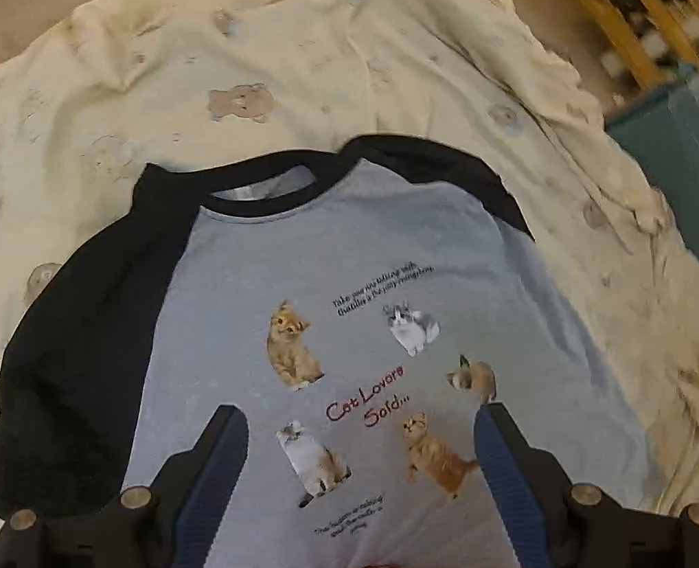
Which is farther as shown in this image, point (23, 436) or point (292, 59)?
point (292, 59)

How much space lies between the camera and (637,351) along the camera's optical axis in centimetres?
53.2

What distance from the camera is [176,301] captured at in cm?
36.6

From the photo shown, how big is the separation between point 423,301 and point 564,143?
0.346 meters

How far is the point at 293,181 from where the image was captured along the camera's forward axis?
0.415m

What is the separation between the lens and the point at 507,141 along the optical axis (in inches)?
20.77

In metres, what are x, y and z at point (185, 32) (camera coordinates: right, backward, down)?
(-0.190, -0.397, -0.289)

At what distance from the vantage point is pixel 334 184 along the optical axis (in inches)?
16.78

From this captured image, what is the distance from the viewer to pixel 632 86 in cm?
131.0

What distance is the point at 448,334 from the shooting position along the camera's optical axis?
1.480ft

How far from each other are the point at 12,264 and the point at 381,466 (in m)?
0.420

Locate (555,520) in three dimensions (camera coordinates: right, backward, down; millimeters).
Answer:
(40, -65, 46)

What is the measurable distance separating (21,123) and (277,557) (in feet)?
1.712

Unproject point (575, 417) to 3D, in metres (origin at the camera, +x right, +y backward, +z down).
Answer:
(0.302, -0.488, 0.179)

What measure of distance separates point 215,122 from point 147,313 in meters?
0.204

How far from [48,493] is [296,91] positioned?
0.488m

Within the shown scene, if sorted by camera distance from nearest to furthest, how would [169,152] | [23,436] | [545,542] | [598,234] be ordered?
[545,542], [23,436], [169,152], [598,234]

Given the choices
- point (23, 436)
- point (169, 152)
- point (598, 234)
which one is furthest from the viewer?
point (598, 234)

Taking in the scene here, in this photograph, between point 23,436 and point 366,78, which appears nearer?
point 23,436

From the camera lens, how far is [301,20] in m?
0.448

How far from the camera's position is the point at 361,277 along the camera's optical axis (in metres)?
0.428

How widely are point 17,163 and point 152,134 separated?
154mm
